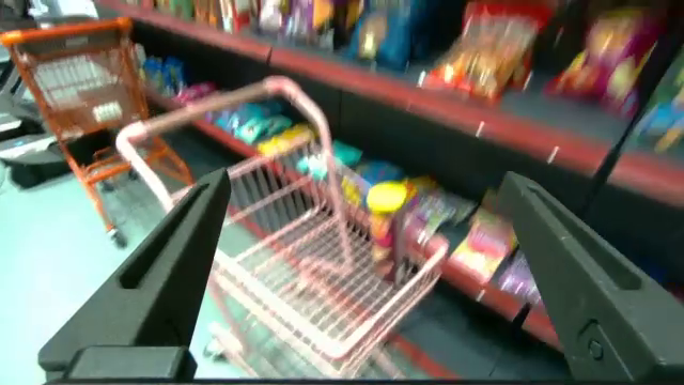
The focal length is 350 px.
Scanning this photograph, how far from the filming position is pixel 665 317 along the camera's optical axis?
6.3 centimetres

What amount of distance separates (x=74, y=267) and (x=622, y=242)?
7.160ft

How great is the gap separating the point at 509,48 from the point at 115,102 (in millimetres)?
1905

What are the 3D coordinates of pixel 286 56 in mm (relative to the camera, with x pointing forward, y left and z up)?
(985, 169, 403)

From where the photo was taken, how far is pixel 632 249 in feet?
2.797

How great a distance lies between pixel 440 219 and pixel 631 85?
49.1 centimetres

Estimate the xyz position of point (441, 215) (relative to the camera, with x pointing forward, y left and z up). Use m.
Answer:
(0.960, -0.264, -0.049)

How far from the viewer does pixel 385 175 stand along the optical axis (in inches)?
44.60

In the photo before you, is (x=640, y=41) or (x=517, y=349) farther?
(x=517, y=349)

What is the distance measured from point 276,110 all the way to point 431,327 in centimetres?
100.2

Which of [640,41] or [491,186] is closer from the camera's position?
[640,41]

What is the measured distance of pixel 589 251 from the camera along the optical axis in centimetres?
7.9

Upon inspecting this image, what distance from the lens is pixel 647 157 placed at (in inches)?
21.09

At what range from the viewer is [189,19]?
53.18 inches

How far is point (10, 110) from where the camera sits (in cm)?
207.5

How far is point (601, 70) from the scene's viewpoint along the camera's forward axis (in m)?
0.673

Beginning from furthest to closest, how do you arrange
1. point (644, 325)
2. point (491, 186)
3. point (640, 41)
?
1. point (491, 186)
2. point (640, 41)
3. point (644, 325)

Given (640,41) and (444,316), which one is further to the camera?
(444,316)

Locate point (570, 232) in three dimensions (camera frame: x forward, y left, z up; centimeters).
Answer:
(8.5, -5.5, -0.9)

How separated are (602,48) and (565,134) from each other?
0.699 ft

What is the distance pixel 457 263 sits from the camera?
84.8 centimetres

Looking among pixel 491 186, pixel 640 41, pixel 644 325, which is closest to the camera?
pixel 644 325

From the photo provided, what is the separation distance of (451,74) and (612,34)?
0.286 metres
